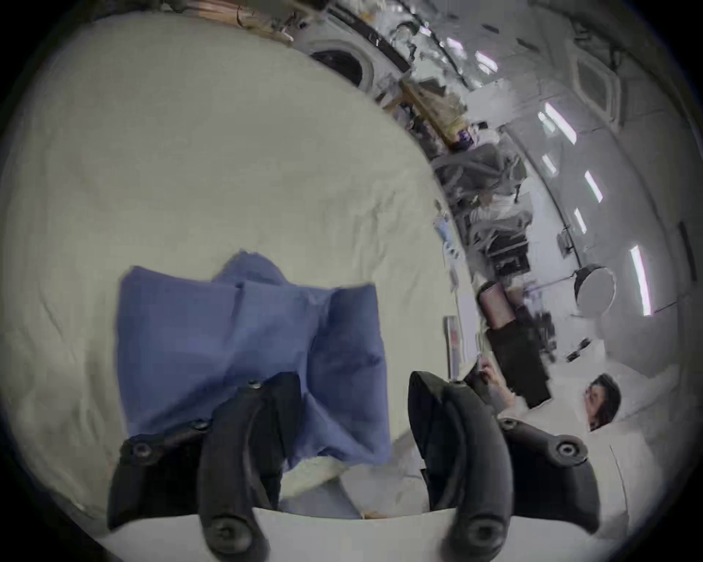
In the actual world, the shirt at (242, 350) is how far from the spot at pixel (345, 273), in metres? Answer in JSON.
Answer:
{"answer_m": 0.163}
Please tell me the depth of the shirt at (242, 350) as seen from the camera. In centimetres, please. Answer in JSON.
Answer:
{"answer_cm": 15.3}
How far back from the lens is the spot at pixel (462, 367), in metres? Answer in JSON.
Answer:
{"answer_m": 0.505}
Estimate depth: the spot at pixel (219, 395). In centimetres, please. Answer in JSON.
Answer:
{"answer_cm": 12.8}
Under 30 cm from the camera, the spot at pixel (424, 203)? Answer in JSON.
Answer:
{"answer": false}
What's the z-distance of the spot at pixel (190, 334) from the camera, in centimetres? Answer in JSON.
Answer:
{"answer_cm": 12.4}
